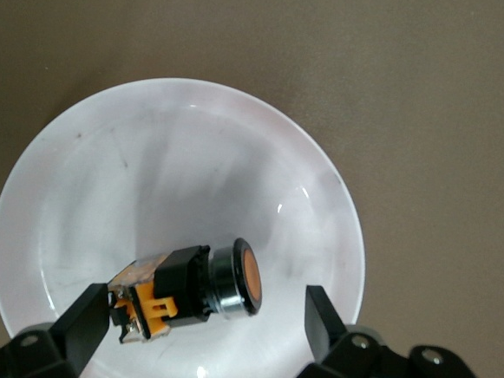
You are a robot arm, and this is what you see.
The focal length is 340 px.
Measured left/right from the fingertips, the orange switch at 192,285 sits 8 millimeters to the left.
